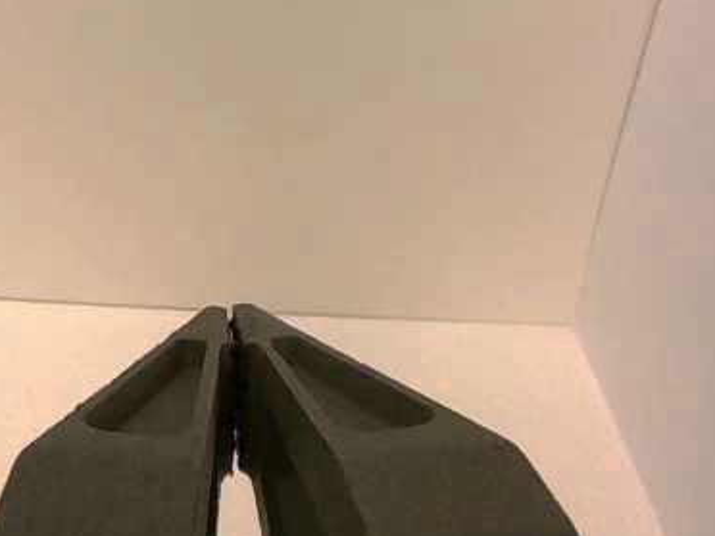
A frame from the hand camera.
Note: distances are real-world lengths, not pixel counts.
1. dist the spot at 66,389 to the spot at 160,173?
The real-world distance between the spot at 66,389 and the spot at 160,173 is approximately 17.9 centimeters.
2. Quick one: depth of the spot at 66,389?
The distance between the lens and the spot at 66,389 is 60.2 centimeters.
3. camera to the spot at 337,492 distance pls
The estimated depth of the spot at 337,492 from the camera is 8.1 centimeters.
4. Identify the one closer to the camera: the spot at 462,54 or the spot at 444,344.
Between the spot at 462,54 and the spot at 444,344, the one more in the foreground is the spot at 462,54.
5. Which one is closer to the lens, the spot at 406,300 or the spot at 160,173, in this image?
Between the spot at 406,300 and the spot at 160,173, the one that comes first in depth is the spot at 160,173.
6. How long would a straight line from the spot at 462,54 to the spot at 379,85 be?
The segment joining the spot at 462,54 and the spot at 379,85 has a length of 5.8 centimeters.
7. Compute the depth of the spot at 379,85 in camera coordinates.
Looking through the camera, the spot at 379,85 is about 57.7 centimeters away.
